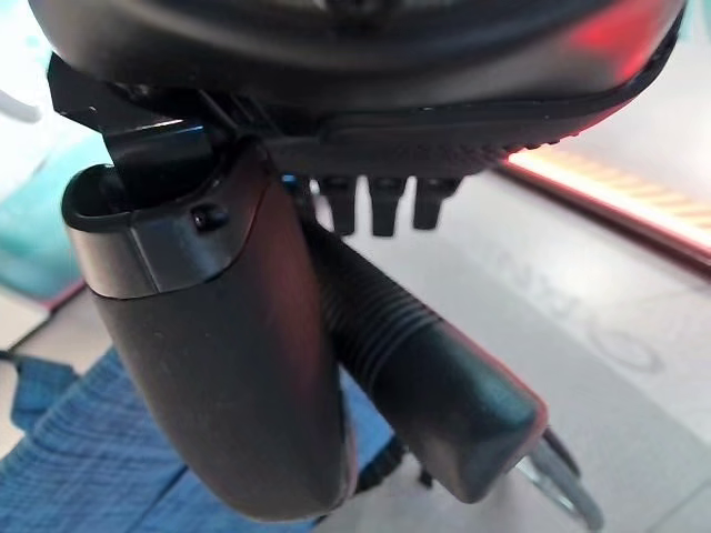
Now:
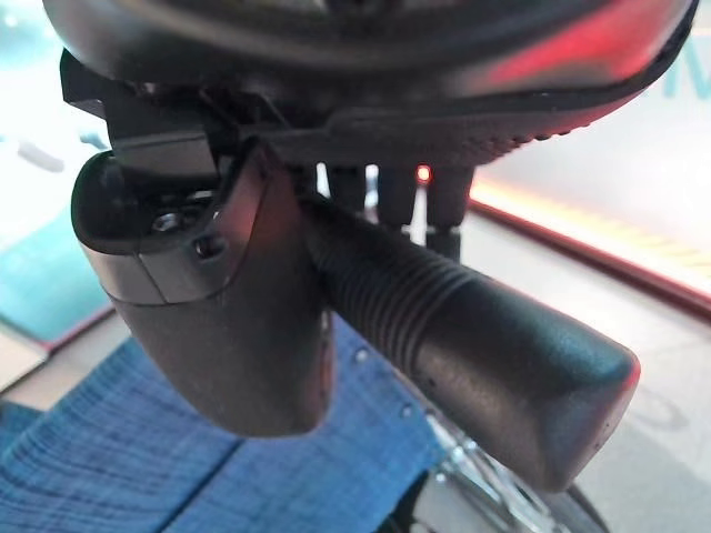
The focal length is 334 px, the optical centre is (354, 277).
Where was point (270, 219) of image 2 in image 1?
on the gripper
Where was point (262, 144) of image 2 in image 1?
on the gripper
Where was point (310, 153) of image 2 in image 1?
on the gripper
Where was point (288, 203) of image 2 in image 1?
on the gripper
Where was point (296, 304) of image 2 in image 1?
moved
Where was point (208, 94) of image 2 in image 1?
on the gripper
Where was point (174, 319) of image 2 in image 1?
on the gripper
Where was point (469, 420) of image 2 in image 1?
on the gripper
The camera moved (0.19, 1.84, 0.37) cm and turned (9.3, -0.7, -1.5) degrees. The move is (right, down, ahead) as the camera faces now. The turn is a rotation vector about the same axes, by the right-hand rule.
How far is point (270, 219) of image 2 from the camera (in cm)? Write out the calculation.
Same point in image 1: it moves with the camera, so can't triangulate
Depth by eye ≈ 6.4 cm
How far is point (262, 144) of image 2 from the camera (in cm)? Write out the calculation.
Same point in image 1: it moves with the camera, so can't triangulate
Depth by eye ≈ 6.2 cm
